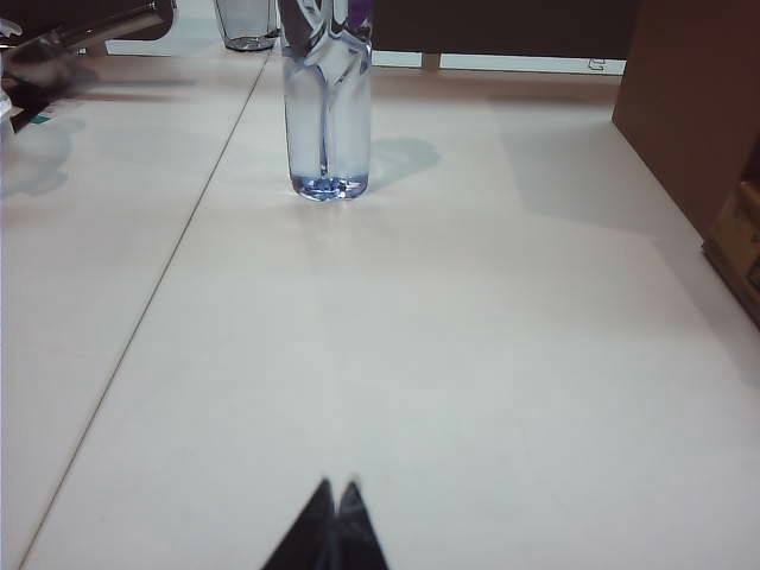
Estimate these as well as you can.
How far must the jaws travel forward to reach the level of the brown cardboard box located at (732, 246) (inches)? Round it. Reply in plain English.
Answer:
To be level with the brown cardboard box located at (732, 246), the gripper must still advance 10 in.
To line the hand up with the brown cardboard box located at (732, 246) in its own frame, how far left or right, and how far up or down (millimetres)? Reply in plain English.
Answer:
The in-plane displacement from the gripper axis to the brown cardboard box located at (732, 246) amounts to 225 mm right and 66 mm down.
